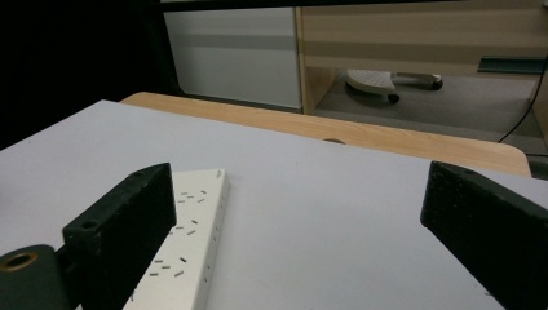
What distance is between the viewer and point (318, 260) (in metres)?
0.264

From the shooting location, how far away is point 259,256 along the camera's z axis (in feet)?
0.903

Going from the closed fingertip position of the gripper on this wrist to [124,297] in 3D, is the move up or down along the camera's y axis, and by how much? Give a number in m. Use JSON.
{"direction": "down", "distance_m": 0.028}

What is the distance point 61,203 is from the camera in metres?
0.374

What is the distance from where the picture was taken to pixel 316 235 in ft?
0.940

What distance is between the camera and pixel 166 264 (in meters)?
0.252

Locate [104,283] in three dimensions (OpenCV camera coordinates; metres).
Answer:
(-0.037, 0.028, 0.061)

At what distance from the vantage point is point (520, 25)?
1055mm

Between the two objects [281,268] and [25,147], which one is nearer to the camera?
[281,268]

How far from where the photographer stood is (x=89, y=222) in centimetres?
6.2

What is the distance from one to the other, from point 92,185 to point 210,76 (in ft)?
4.924

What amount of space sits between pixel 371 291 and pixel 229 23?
1.574 m

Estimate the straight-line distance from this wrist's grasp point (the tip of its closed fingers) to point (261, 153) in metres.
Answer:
0.302

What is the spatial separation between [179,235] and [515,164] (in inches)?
16.54

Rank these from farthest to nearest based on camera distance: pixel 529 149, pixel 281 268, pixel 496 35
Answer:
1. pixel 529 149
2. pixel 496 35
3. pixel 281 268

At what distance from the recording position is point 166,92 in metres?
1.488

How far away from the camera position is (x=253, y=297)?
0.242 metres

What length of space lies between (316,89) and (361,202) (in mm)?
1499

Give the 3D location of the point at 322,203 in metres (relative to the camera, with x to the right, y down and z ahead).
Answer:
(0.056, 0.056, 0.321)

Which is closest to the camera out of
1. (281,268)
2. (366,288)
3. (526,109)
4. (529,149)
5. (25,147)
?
(366,288)

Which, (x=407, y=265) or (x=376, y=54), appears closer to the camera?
(x=407, y=265)

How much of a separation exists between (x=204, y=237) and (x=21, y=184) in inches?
13.77

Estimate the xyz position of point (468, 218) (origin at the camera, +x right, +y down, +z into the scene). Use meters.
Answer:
(0.054, 0.018, 0.078)

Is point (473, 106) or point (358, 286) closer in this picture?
point (358, 286)

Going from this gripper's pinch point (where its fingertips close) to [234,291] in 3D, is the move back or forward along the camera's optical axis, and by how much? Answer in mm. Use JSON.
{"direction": "forward", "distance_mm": 137}

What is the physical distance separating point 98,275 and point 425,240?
0.281 metres

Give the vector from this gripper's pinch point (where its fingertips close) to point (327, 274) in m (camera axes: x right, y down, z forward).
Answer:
(0.040, 0.101, 0.139)
